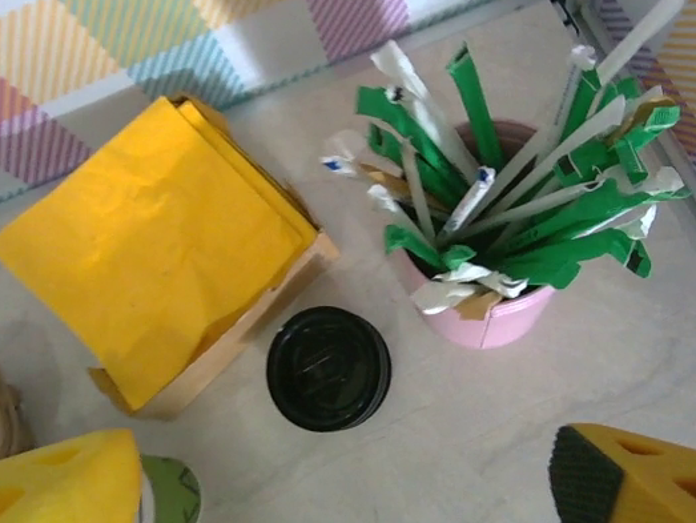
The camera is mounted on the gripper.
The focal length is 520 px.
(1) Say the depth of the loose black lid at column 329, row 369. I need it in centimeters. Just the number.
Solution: 39.5
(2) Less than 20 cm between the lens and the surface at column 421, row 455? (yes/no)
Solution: no
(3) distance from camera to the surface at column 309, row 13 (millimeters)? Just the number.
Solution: 472
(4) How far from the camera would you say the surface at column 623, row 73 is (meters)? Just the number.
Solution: 0.487
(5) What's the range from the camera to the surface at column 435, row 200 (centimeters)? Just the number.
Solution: 31.4
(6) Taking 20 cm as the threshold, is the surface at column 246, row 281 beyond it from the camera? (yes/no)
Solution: yes
